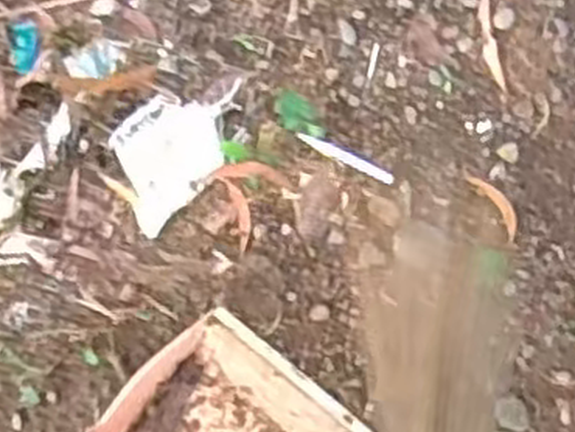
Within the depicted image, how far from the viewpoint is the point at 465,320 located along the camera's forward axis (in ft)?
3.692

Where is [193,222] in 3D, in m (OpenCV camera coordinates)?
(-0.109, 0.007, 1.187)

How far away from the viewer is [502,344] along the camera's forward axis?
1.112 m

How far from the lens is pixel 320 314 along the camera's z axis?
114.9cm

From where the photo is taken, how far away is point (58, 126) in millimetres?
1175

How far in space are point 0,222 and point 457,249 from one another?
1.709 feet

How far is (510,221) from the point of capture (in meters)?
1.145

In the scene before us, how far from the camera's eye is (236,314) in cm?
116.9

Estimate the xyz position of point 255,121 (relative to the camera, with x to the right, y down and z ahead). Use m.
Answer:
(-0.038, -0.114, 1.205)

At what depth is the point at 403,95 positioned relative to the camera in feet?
3.956

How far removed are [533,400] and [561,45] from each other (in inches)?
16.94

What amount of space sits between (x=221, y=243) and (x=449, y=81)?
1.111 feet

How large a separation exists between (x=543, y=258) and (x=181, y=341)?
42.6 centimetres

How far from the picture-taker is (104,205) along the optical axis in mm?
1194

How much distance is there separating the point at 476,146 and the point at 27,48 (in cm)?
55.2

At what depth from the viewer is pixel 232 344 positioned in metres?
1.151

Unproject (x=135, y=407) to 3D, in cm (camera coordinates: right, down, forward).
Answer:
(-16.4, 20.9, 112.9)

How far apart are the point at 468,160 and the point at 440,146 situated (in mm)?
39
